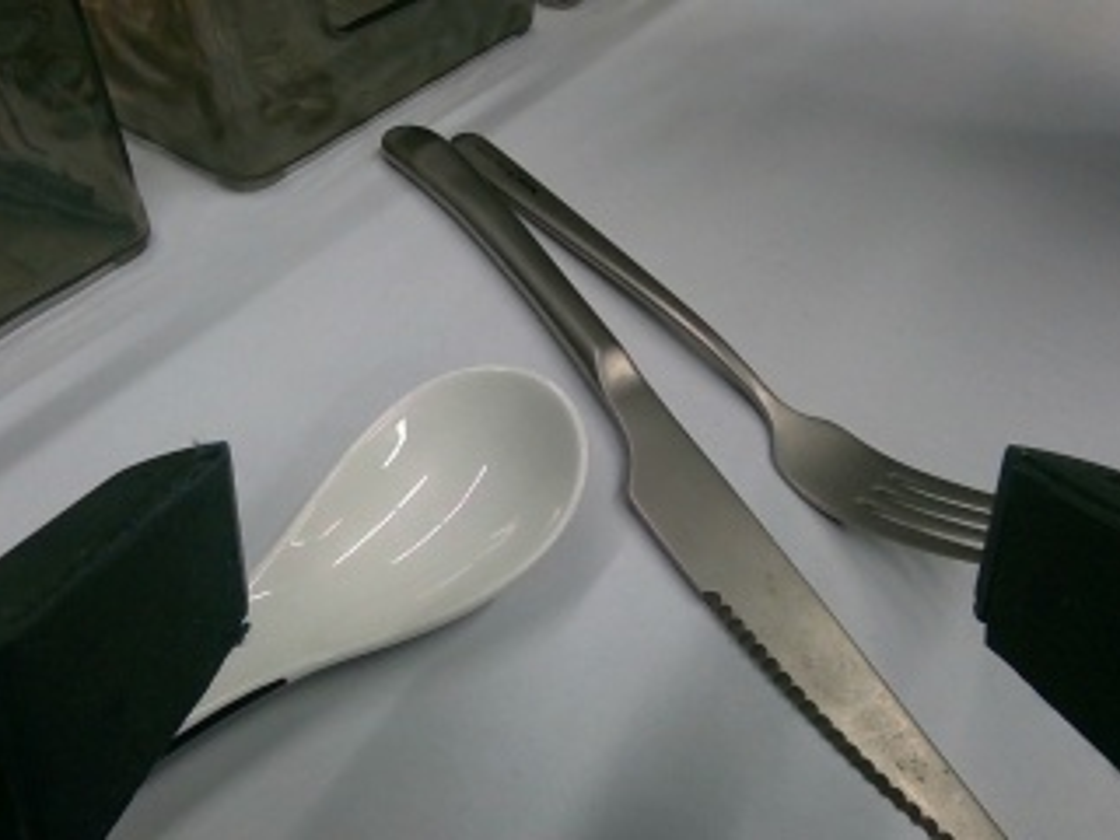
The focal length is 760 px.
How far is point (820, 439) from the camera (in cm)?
17.0
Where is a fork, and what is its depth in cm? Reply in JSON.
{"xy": [859, 484], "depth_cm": 16.2}
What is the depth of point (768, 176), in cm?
24.2
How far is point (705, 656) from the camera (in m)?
0.137
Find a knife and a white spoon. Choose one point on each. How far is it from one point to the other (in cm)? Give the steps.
Knife: at (736, 568), depth ≈ 14.6 cm
White spoon: at (442, 505), depth ≈ 13.9 cm
Gap across the image ≈ 5.7 cm
Depth gap = 14.6 − 13.9 = 0.7 cm
Straight-line distance = √(gap across the image² + depth gap²) = √(5.7² + 0.7²) = 5.7 cm
